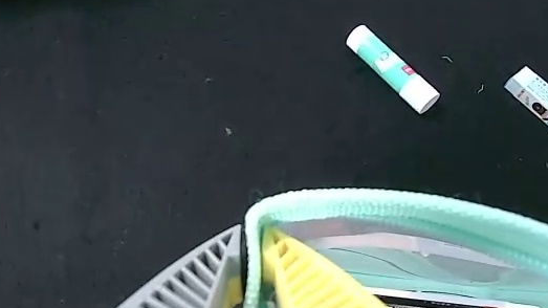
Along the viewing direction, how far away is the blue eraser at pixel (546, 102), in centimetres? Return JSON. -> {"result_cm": 29.0}
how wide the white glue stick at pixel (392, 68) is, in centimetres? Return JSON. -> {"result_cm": 1.6}
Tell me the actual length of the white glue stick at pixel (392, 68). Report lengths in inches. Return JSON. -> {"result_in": 2.7}
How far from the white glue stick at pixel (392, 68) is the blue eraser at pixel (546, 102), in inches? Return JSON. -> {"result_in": 3.7}
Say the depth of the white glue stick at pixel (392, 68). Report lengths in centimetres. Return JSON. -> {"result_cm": 29.6}
